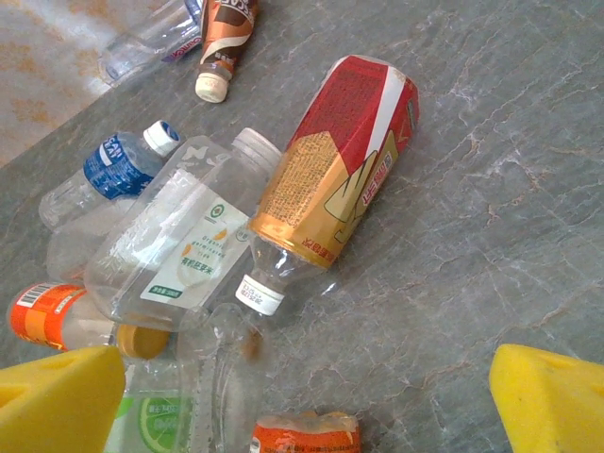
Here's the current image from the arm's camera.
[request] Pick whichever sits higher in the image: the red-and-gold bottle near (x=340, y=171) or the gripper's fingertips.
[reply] The red-and-gold bottle near (x=340, y=171)
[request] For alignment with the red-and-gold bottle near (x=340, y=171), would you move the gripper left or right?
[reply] Right
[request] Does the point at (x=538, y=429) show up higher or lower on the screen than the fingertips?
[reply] Lower
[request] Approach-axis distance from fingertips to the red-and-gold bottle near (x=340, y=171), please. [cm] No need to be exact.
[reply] 15 centimeters
